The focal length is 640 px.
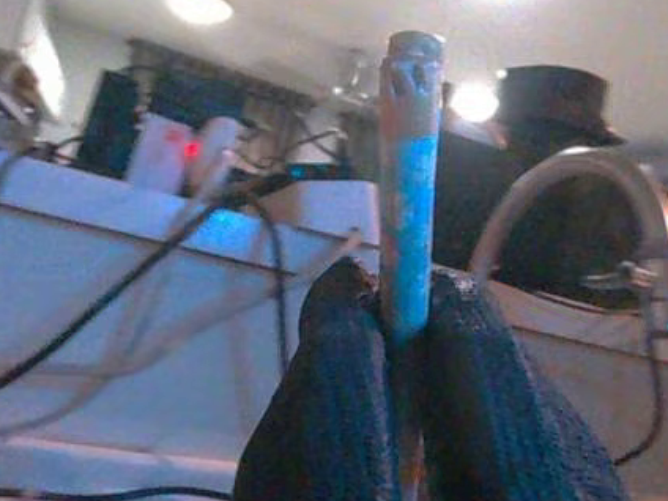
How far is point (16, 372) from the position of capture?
0.38 metres

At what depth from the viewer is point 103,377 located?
1.539ft

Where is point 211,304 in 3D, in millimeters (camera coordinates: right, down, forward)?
(-94, 42, 486)

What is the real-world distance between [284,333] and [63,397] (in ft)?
0.57

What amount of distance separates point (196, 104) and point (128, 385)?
0.756 ft

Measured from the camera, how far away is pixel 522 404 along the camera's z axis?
0.07 meters

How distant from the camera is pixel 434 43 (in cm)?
8.3

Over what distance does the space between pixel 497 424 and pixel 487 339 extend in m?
0.01

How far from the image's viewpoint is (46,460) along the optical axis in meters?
0.46

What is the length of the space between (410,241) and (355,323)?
0.042 feet

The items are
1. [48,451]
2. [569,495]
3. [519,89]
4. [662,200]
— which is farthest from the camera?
[519,89]

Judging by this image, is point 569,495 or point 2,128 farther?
point 2,128

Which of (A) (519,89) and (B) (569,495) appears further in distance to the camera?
(A) (519,89)

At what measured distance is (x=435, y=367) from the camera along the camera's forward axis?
8.0cm

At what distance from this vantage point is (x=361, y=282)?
0.09 m

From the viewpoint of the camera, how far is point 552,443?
0.06 metres

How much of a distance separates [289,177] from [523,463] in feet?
1.50

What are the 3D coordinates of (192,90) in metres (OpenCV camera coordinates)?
(-0.117, -0.132, 0.528)

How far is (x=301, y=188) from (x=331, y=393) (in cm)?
42.5

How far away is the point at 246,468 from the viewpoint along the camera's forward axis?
6.7 centimetres

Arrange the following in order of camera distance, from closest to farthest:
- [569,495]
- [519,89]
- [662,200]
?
[569,495] → [662,200] → [519,89]

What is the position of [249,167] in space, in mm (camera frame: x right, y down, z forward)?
(-70, -67, 523)
